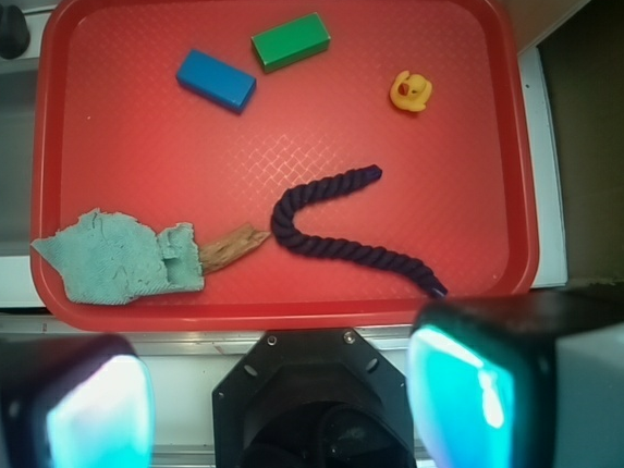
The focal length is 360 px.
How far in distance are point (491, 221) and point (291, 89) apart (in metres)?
0.198

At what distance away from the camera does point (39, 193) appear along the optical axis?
0.261m

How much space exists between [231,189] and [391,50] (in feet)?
0.599

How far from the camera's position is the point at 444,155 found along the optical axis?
0.994 feet

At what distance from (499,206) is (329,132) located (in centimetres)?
15.4

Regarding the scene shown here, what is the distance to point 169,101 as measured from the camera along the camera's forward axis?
0.286 metres

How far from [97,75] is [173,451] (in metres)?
0.318

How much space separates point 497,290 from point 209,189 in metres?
0.244

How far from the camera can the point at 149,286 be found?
25.4 centimetres

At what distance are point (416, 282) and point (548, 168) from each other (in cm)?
16.4

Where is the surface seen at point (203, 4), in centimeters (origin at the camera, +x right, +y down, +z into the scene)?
(-9.4, -20.1, 29.7)

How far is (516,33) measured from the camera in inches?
11.92

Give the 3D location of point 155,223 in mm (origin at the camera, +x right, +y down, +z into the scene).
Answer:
(-124, -8, 275)

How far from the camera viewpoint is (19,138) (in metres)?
0.284

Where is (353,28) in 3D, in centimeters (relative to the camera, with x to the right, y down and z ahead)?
(3.7, -17.7, 30.5)

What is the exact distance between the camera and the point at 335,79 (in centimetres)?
29.9

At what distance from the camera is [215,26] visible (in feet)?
0.968

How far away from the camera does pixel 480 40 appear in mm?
318
